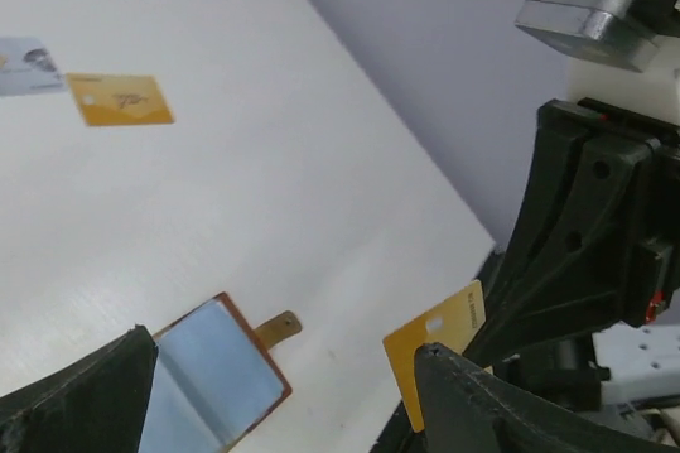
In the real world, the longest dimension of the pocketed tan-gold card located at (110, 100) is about 8 cm.
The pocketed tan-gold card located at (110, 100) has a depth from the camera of 43 cm.
